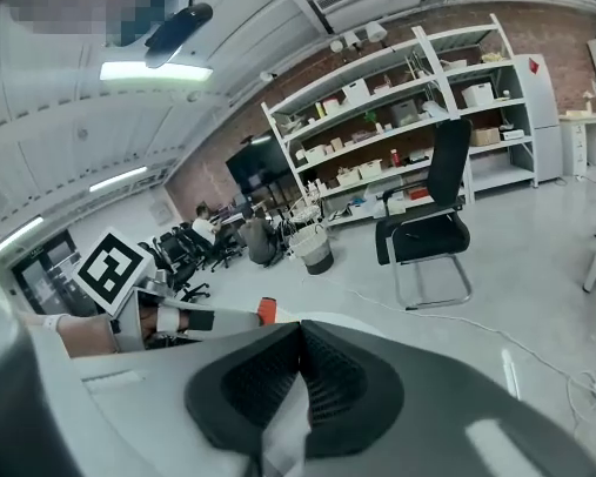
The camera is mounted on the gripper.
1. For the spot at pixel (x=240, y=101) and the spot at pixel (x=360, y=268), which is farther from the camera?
the spot at pixel (x=240, y=101)
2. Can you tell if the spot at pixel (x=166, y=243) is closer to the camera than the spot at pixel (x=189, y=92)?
no
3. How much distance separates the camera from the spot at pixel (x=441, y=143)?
0.79 metres
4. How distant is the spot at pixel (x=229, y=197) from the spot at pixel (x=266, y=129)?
1.80 metres
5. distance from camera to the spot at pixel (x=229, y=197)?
3.97 metres
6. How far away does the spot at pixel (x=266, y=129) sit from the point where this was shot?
2.84 metres
